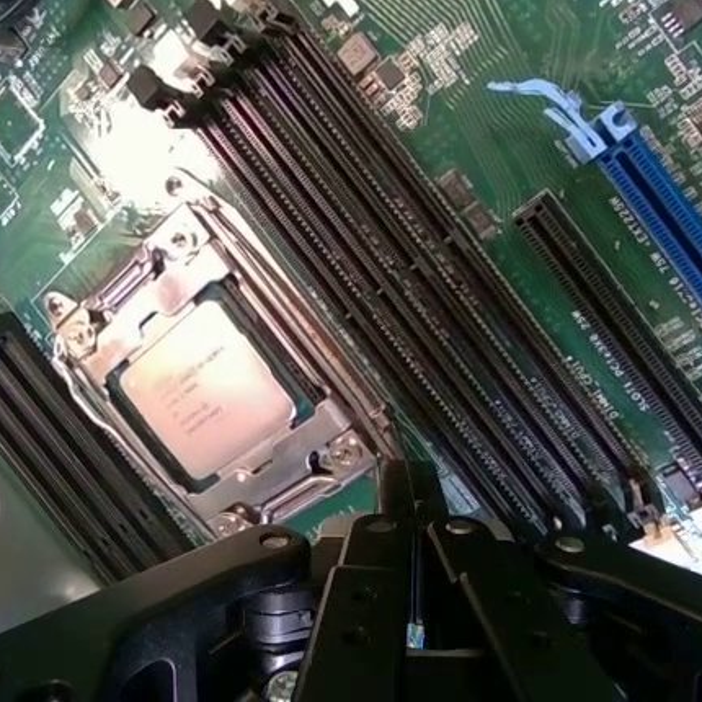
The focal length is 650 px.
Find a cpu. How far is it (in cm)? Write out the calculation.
Position in the image: (209, 395)
Edges: (160, 337), (249, 452)
Apparent size = sqrt((249 - 160)^2 + (452 - 337)^2) = 145 px
True size ≈ 3.9 cm
Distance from the camera = focal length * true size / apparent size = 650 * 3.9 / 145 = 17.5 cm
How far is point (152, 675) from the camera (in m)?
0.086
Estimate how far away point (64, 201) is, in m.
0.178
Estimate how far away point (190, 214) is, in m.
0.161
